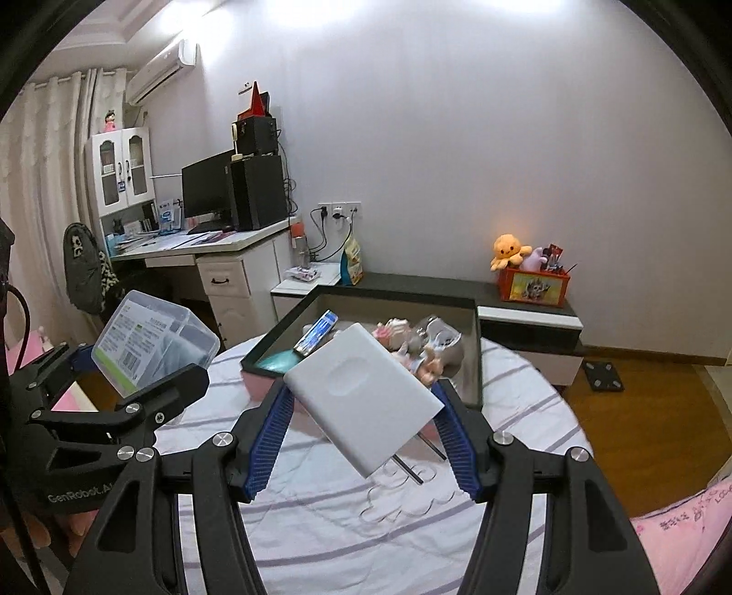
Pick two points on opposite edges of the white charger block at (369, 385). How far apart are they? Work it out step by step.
Physical span ≈ 3.7 cm
Opposite edges: (322, 430), (397, 360)
Span in pixels = sqrt((397 - 322)^2 + (430 - 360)^2) = 103 px
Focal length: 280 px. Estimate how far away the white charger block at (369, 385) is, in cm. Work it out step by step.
Depth = focal length * physical span / span in pixels = 280 * 3.7 / 103 = 10.1 cm
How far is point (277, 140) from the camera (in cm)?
121.2
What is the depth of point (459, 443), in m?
0.077
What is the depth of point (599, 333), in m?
1.223
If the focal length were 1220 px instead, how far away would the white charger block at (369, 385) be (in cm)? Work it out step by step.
Depth = focal length * physical span / span in pixels = 1220 * 3.7 / 103 = 43.8 cm
